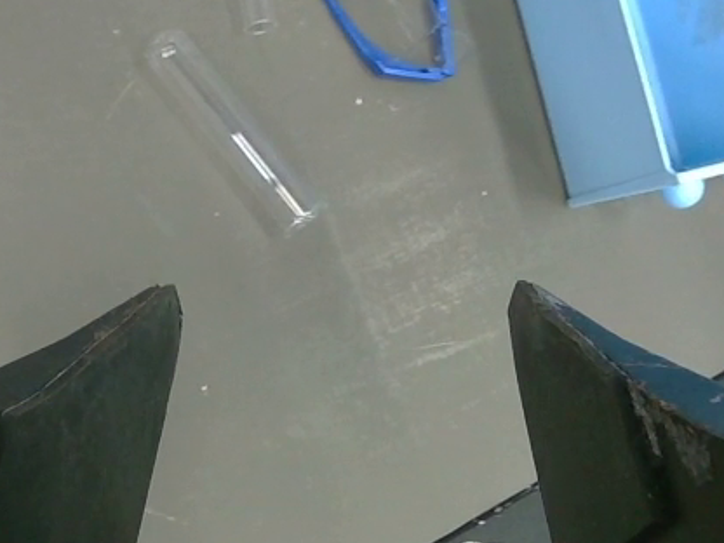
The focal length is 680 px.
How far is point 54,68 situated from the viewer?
0.877 ft

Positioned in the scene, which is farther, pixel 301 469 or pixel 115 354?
pixel 301 469

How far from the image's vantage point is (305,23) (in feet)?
0.982

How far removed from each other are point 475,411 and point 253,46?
0.191 meters

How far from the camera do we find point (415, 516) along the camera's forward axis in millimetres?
303

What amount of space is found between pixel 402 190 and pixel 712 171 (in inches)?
4.94

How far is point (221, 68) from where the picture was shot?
0.287 m

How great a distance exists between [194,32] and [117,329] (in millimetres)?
207

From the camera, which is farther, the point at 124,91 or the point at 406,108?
the point at 406,108

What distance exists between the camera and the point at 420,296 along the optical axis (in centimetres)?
30.9

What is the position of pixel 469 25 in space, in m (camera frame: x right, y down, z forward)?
(0.052, -0.120, 0.323)

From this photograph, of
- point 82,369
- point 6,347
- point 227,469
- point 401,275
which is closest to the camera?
point 82,369

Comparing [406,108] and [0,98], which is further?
[406,108]

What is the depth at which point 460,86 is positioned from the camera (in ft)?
1.051

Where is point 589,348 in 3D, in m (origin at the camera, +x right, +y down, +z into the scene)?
(0.035, 0.012, 0.106)

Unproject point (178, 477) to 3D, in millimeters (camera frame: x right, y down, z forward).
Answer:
(-74, 82, 275)

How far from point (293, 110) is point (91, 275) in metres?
0.110

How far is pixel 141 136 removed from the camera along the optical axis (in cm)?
27.6

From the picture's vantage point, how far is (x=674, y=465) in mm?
78

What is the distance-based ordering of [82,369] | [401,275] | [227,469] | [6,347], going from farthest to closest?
[401,275] > [227,469] > [6,347] > [82,369]

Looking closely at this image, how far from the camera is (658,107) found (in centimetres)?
34.5

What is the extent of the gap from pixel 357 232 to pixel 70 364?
0.689 ft

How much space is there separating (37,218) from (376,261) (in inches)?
5.59
